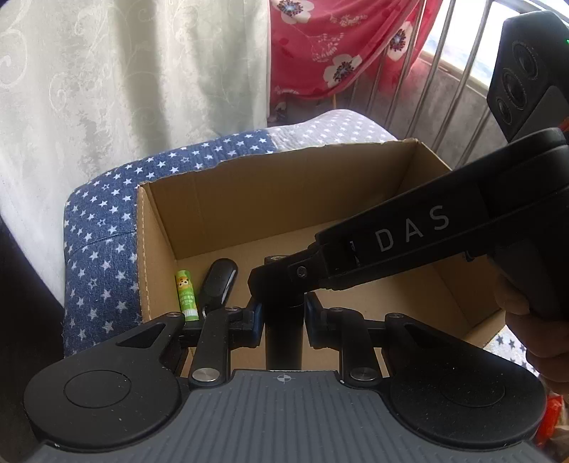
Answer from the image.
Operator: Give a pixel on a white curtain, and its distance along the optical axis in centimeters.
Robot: (125, 89), 59.2 cm
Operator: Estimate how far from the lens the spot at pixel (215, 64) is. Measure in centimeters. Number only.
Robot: 80.8
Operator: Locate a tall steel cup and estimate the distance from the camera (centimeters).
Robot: Can't see any tall steel cup.
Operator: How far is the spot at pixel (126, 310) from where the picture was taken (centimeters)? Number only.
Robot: 24.1
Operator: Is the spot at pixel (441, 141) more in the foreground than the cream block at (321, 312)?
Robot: Not visible.
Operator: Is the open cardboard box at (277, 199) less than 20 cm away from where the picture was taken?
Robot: No.
